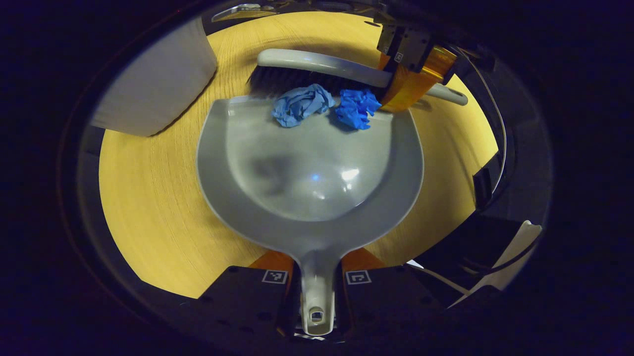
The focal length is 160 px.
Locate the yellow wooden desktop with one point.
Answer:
(148,198)

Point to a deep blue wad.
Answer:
(355, 108)

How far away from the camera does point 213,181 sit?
0.12 meters

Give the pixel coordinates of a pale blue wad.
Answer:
(299, 104)

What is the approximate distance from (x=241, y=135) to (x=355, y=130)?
0.396 ft

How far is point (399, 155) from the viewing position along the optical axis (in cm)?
15.2

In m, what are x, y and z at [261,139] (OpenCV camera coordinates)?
(-0.056, -0.048, 0.151)

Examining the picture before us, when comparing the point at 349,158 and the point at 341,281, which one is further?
the point at 349,158

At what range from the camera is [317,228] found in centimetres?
13.9

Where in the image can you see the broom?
(322,66)

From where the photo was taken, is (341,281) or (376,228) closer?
(341,281)

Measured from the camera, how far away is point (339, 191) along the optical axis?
6.16 inches

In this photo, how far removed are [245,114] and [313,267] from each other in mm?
178

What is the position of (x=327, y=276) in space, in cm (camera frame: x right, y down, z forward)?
(0.8, 7.9, 9.4)

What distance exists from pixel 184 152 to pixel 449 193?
388 mm

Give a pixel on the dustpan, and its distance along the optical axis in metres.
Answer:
(309, 163), 0.155 metres

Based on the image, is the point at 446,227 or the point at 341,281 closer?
the point at 341,281

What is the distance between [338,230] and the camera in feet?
0.44

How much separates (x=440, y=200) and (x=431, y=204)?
22 millimetres

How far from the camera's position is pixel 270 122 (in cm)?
15.0

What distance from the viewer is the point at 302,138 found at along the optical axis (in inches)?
6.07

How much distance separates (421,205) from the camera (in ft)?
0.58
